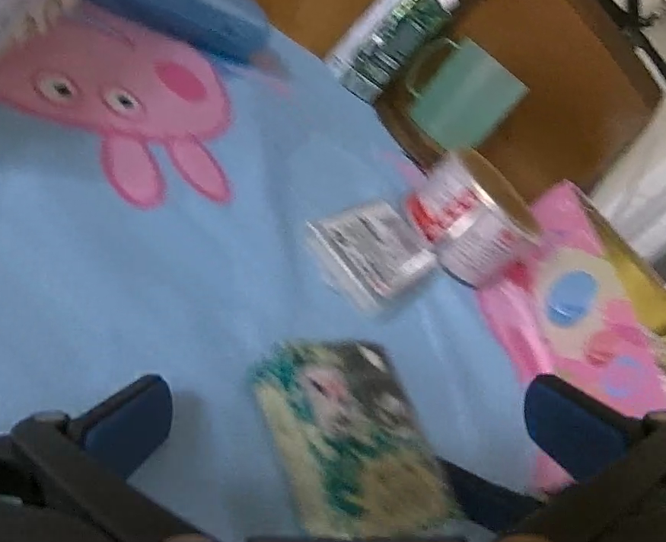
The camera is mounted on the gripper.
Input: what is distance of the pink box near (609,319) to the camera
Output: 0.353 m.
Input: depth of the surface at (521,344)
Output: 0.349 m.
Input: Report the depth value at the surface at (635,507).
Output: 0.068 m.
Input: camera to the surface at (316,151) distance pls
Output: 0.327 m.
Input: Calculate the distance from the surface at (554,26) to the pink box near (609,319).
Output: 0.336 m.
Input: So how far away from us is the surface at (147,62) in this picture?
Output: 0.260 m.
Input: Can you tell how far the surface at (395,347) is from the camera?
Output: 0.253 m.
